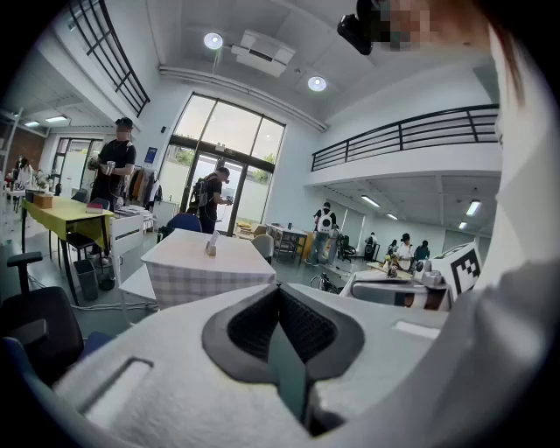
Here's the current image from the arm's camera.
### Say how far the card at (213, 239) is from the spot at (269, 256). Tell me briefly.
~0.72 m

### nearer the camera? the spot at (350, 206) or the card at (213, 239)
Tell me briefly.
The card at (213, 239), it seems.

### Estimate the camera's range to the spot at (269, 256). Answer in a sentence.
It's 1.37 m away.

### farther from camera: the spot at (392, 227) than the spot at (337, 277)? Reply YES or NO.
YES

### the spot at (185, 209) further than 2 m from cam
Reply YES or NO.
YES

